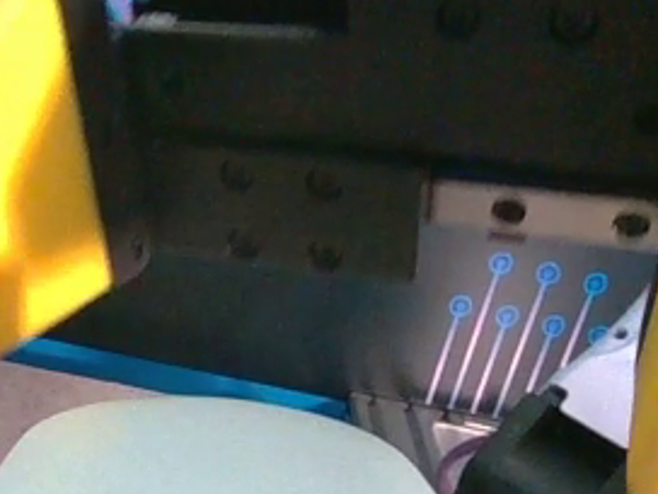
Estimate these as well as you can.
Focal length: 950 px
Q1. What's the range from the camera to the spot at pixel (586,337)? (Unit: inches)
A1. The spot at pixel (586,337) sits about 29.0 in away.

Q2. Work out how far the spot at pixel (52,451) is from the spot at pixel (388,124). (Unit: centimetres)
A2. Best guess: 9.2 cm.

